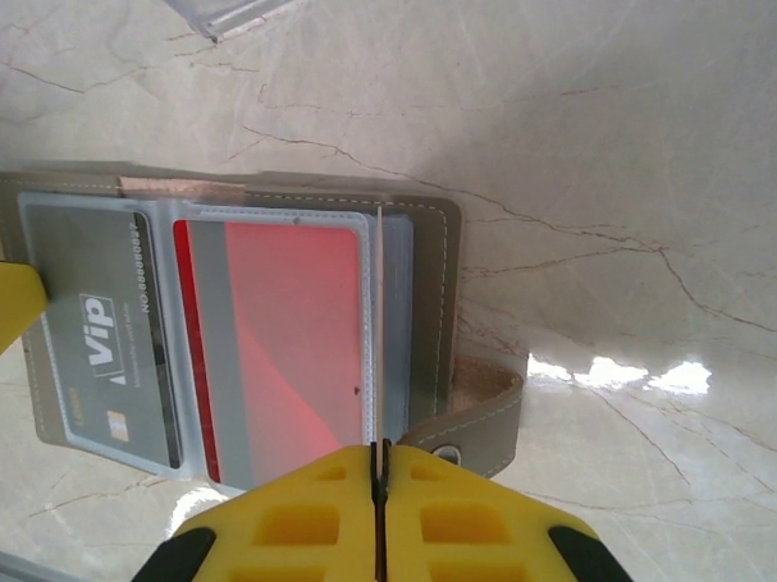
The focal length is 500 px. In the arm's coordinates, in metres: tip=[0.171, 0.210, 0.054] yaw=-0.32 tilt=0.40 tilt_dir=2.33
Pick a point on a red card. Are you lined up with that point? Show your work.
Red card: pixel (288, 334)
Spot straight below the gripper: (435, 376)
Offset right in the image: about -0.039 m
Offset up in the image: about 0.009 m
Image right, in the arm's axes = (cos(yaw), sin(yaw)) = (cos(-0.32), sin(-0.32)) = (0.949, -0.315)
Image up, in the arm's axes = (-sin(yaw), cos(yaw)) = (0.315, 0.949)
Move = offset right * image right + offset up * image up = -0.039 * (0.949, -0.315) + 0.009 * (0.315, 0.949) = (-0.034, 0.021) m
Target = tip + move = (0.171, 0.210) + (-0.034, 0.021) = (0.137, 0.231) m
Distance to move = sqrt((-0.034)^2 + 0.021^2) = 0.040 m
Lined up (within 0.02 m)? 0.040 >= 0.02, so no
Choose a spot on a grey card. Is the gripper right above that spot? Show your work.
Grey card: pixel (96, 347)
Spot straight below the gripper: (435, 376)
Offset right in the image: about -0.113 m
Offset up in the image: about -0.005 m (measured in the arm's xy plane; from this camera angle, the point appears above the landing spot)
Image right, in the arm's axes = (cos(yaw), sin(yaw)) = (cos(-0.32), sin(-0.32)) = (0.949, -0.315)
Image up, in the arm's axes = (-sin(yaw), cos(yaw)) = (0.315, 0.949)
Move = offset right * image right + offset up * image up = -0.113 * (0.949, -0.315) + (-0.005) * (0.315, 0.949) = (-0.109, 0.031) m
Target = tip + move = (0.171, 0.210) + (-0.109, 0.031) = (0.062, 0.241) m
Distance to move = sqrt((-0.109)^2 + 0.031^2) = 0.113 m
Lined up (within 0.02 m)? 0.113 >= 0.02, so no
